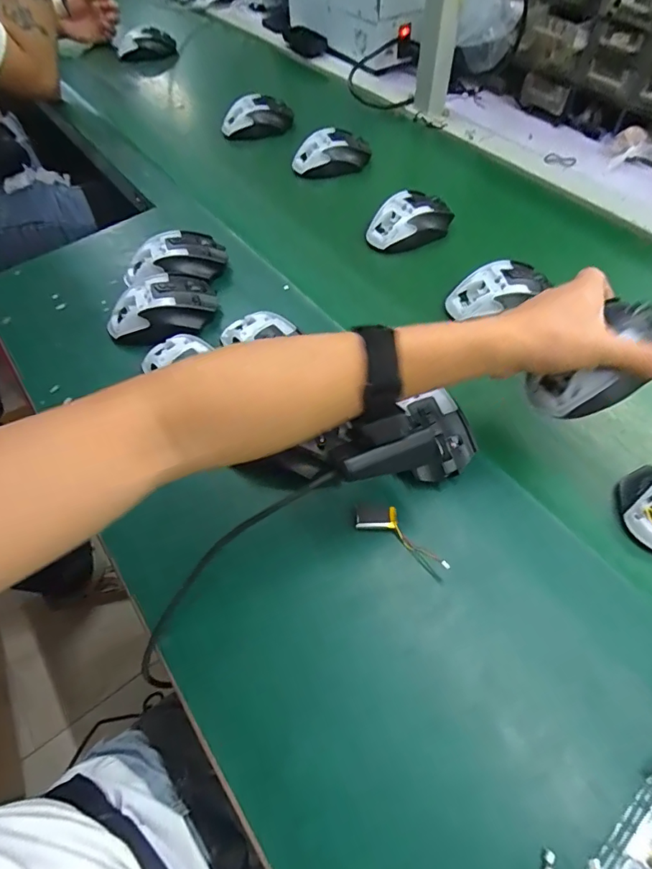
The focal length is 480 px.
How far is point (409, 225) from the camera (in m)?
0.569
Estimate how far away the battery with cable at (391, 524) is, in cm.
37.8
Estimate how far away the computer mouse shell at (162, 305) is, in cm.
50.9
